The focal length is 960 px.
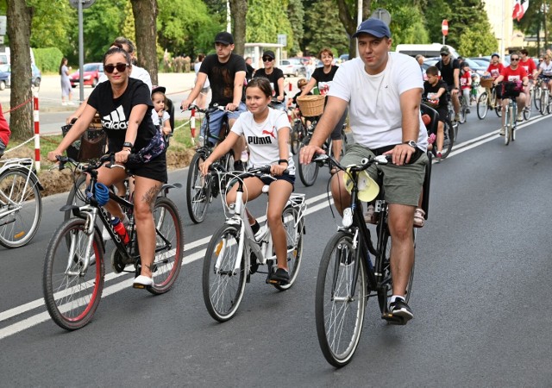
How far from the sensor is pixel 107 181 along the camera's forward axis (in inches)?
263

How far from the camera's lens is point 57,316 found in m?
5.96

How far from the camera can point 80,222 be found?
6148 mm

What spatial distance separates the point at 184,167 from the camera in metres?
16.4

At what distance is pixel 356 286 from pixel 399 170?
76 centimetres

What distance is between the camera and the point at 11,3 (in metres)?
16.6

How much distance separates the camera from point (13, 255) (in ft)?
28.9

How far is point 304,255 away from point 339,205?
292 centimetres

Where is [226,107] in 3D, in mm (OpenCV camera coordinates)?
(-551, -964, 10656)

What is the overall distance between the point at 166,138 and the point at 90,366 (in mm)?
5430

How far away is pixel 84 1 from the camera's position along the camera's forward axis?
20.5m

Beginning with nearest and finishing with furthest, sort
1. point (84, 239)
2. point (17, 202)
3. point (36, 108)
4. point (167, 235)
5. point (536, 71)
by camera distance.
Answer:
point (84, 239) < point (167, 235) < point (17, 202) < point (36, 108) < point (536, 71)

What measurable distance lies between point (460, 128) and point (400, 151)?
779 inches

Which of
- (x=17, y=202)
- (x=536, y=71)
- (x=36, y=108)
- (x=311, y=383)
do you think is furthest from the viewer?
(x=536, y=71)

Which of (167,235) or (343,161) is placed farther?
(167,235)

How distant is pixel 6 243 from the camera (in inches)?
358

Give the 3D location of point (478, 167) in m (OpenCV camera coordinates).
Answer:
(3.34, -0.43, 15.82)

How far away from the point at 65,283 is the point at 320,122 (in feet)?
6.37

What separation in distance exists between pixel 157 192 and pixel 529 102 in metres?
19.2

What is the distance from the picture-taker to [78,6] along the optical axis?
2055cm

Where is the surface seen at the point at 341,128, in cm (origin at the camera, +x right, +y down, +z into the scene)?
(99, -97, 1434)

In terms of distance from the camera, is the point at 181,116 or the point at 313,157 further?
the point at 181,116

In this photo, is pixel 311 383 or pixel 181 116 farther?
pixel 181 116
